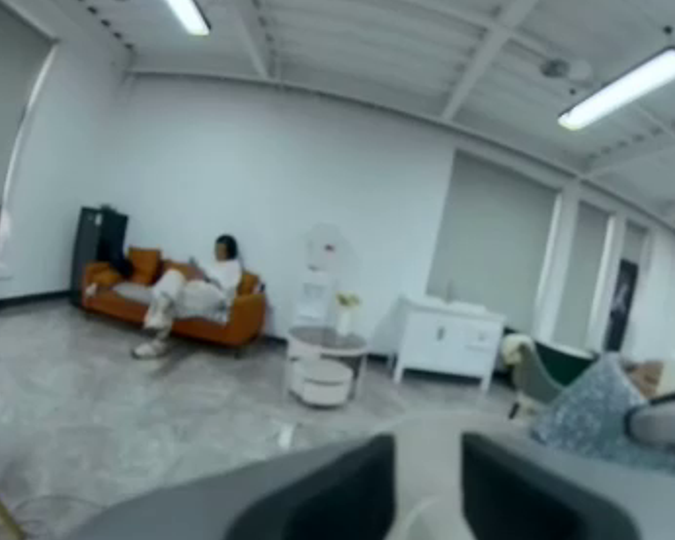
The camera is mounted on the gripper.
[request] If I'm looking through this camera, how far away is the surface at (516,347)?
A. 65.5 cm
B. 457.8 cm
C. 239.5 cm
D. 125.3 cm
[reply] D. 125.3 cm
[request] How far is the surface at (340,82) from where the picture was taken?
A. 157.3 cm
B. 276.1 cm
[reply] B. 276.1 cm
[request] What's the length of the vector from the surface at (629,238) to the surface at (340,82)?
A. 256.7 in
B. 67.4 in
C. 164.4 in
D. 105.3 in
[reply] C. 164.4 in
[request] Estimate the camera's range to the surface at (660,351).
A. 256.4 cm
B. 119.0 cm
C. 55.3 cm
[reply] A. 256.4 cm
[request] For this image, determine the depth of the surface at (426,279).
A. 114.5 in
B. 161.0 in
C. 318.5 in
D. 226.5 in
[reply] A. 114.5 in
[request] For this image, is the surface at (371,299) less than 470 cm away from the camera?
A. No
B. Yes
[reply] B. Yes
